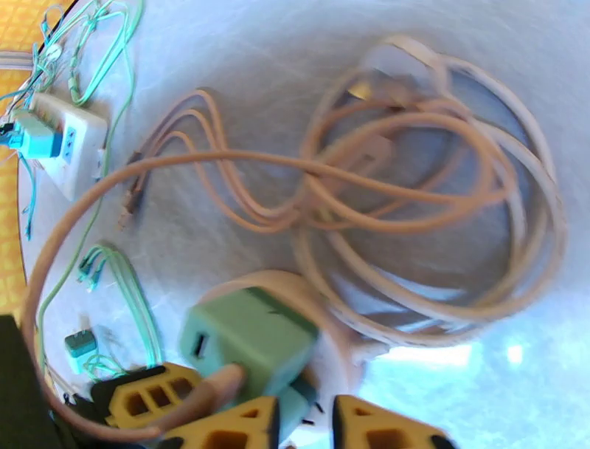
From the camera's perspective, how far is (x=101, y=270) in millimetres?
258

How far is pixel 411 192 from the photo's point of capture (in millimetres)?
135

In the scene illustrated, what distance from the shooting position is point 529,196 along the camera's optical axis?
0.113m

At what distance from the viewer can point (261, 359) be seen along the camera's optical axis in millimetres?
100

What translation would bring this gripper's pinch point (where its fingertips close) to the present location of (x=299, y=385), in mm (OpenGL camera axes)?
(-5, -17, -41)

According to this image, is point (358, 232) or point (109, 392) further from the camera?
point (358, 232)

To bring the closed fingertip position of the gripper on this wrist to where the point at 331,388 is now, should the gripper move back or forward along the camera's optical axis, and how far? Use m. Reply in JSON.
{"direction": "forward", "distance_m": 0.041}

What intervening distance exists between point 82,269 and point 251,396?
27.9 cm

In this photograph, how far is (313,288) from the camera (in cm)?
15.4

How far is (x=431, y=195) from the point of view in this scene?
13.2 centimetres

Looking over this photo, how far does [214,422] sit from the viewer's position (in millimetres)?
68

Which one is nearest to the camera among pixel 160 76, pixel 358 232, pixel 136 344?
pixel 358 232

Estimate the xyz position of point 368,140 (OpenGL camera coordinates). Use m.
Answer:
(0.029, 0.046, -0.137)

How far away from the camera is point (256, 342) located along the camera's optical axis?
106 millimetres

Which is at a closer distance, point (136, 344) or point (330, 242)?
point (330, 242)

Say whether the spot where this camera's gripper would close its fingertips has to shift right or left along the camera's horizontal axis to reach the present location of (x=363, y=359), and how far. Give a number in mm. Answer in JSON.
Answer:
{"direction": "right", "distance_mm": 27}

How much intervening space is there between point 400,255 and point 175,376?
116 mm

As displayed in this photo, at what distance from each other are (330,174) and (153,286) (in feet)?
0.542

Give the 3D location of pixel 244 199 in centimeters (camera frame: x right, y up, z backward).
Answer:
(-3.4, 2.3, -17.2)

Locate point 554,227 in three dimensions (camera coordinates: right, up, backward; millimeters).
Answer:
(116, 6, -108)

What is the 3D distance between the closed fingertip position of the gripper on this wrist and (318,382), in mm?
47

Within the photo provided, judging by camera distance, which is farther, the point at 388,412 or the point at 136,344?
the point at 136,344

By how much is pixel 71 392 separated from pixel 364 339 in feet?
2.017

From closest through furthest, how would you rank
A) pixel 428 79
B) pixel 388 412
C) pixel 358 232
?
pixel 388 412 < pixel 428 79 < pixel 358 232

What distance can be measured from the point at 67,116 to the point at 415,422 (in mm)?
349

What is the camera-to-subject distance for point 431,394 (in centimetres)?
14.4

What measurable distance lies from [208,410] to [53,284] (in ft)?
1.426
